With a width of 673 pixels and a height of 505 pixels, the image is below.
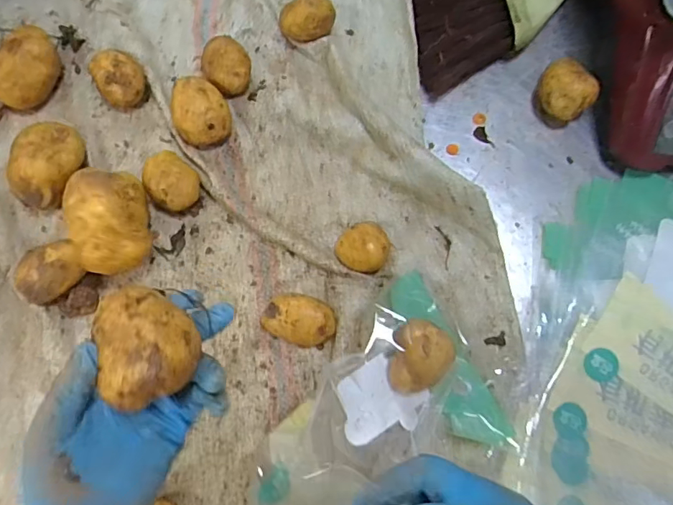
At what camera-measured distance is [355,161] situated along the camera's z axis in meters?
0.51

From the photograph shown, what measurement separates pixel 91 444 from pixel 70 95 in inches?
15.78

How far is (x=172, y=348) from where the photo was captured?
0.27 metres

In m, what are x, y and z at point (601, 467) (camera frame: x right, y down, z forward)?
(0.240, 0.194, 0.455)

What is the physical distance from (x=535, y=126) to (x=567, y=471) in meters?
0.34

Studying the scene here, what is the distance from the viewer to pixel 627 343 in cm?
46.6

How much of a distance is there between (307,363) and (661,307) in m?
0.34

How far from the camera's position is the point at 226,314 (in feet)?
0.97

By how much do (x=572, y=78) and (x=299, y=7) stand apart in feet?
0.91

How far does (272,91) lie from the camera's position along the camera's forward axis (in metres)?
0.52

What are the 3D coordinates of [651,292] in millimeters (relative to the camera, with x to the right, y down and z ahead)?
(300, 38, 477)

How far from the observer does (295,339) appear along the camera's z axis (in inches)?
18.25

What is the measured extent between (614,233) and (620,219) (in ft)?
0.05

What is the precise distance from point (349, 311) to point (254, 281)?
0.10 m

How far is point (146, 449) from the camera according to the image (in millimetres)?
304

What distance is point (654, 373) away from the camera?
0.46 m

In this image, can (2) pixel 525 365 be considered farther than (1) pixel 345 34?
No

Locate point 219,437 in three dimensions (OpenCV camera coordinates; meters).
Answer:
(-0.107, 0.169, 0.462)

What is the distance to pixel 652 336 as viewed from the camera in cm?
46.4

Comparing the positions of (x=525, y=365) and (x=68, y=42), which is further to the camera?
(x=68, y=42)
